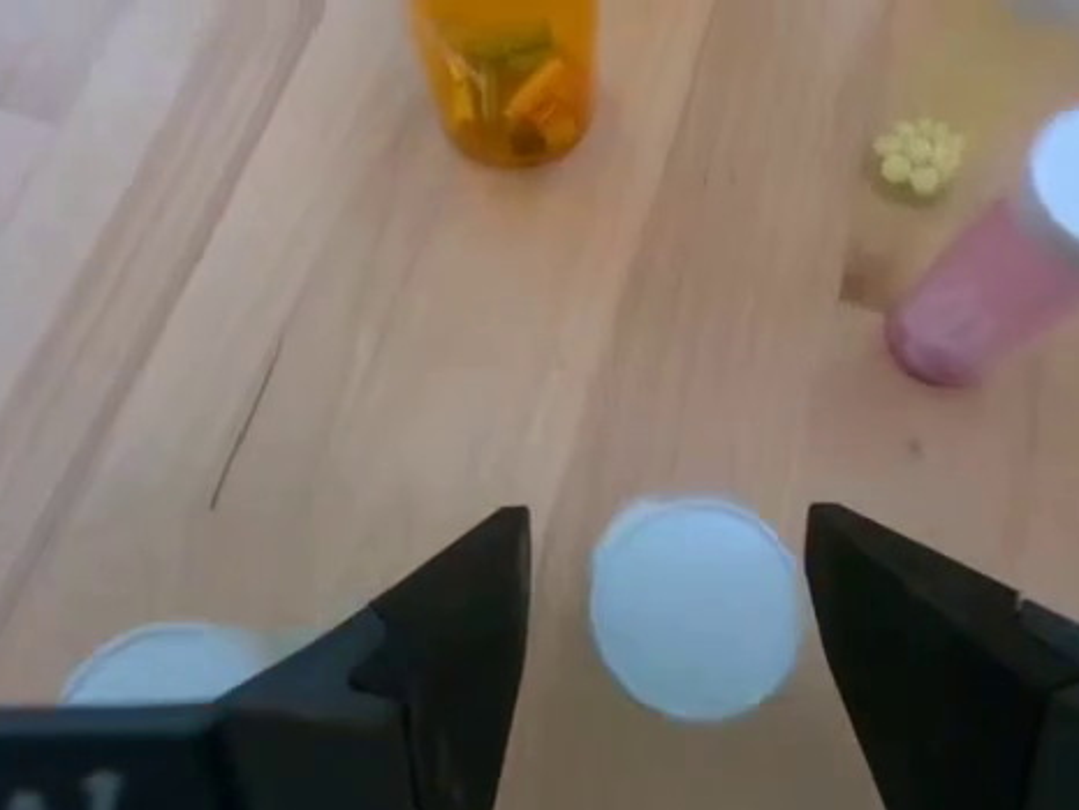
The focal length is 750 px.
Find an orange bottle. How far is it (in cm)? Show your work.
Location: (508, 72)
Edge pixels: (431, 85), (593, 85)
Span in pixels = 593 - 431 = 162 px
Actual span ≈ 3.4 cm
Distance from the camera = focal length · actual span / span in pixels = 750 · 3.4 / 162 = 15.7 cm
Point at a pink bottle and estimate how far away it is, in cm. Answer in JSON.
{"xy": [1052, 232], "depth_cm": 10.8}
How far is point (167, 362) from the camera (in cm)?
15.0
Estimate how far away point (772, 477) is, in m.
0.152
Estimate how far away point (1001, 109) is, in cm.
18.6
